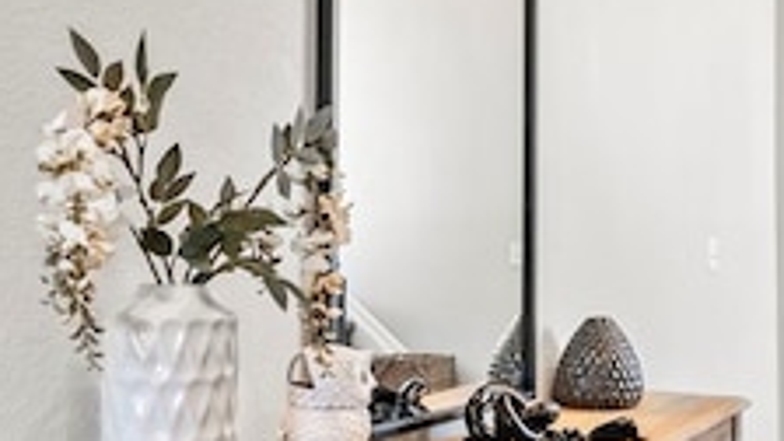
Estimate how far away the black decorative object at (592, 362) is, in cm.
217.1
